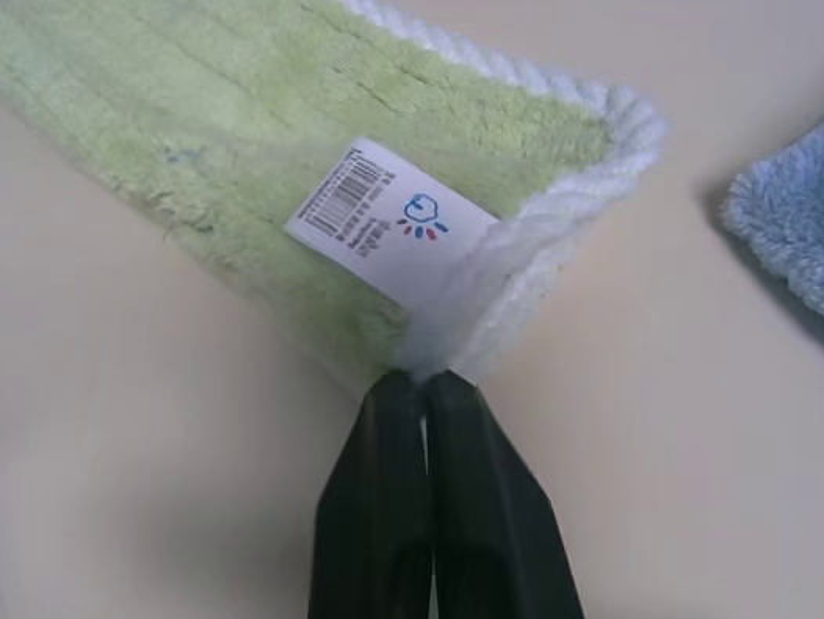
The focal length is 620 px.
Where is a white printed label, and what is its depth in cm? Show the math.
Location: (384, 218)
Endpoints: (357, 277), (424, 172)
Size in pixels = sqrt((424 - 357)**2 + (277 - 172)**2) = 125 px
Physical size ~ 3.2 cm
Depth = focal length * physical size / size in pixels = 620 * 3.2 / 125 = 15.9 cm
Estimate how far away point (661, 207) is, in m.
0.159
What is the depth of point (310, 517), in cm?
14.6
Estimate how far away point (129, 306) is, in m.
0.172
